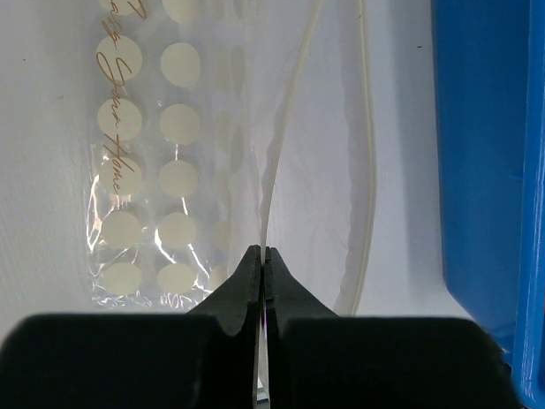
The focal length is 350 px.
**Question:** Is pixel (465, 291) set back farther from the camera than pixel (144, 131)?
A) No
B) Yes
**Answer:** B

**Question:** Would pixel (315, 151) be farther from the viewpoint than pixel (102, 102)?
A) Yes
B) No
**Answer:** A

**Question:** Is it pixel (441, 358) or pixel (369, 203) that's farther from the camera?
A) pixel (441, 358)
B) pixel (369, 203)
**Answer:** B

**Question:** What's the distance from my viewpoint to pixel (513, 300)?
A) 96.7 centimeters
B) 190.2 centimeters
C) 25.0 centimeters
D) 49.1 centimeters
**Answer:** C

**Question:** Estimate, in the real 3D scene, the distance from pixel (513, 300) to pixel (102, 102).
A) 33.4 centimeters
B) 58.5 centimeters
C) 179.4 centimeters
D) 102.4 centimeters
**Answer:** A

